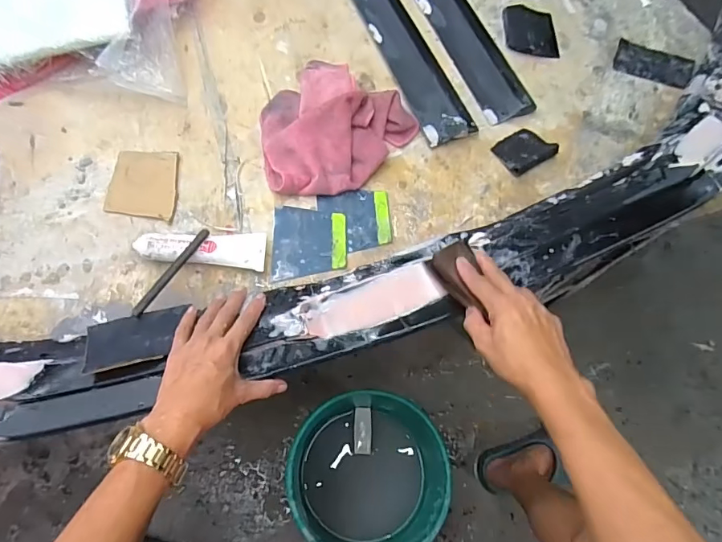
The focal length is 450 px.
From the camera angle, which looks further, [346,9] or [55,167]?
[346,9]

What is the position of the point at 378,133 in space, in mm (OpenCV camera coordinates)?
(25, -202, 660)

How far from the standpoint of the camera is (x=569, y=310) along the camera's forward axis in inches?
46.75

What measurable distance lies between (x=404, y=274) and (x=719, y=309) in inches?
43.84

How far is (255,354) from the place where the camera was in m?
0.494

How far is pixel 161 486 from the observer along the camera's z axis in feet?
1.188

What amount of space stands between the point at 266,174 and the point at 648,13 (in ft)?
2.344

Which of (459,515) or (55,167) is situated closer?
(55,167)

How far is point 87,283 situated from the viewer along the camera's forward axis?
0.571 meters

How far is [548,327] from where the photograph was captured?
0.440 metres

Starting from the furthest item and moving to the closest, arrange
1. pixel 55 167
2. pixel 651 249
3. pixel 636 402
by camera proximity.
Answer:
pixel 651 249
pixel 636 402
pixel 55 167

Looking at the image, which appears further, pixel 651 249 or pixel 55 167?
pixel 651 249

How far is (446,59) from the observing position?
737 mm

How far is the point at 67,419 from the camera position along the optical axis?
0.463m

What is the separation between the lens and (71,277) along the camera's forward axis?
0.574m

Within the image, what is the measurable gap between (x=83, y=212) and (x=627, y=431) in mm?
1207

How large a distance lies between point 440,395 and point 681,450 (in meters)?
0.575

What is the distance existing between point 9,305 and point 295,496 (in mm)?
513

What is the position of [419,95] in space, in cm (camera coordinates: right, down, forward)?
(8.9, -27.0, 69.5)

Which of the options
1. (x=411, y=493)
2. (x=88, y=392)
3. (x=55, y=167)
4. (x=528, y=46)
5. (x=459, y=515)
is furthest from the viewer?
(x=459, y=515)

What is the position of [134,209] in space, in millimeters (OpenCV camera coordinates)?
(-317, -86, 613)

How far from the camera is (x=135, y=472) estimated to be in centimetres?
35.6

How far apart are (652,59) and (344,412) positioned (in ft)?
2.706
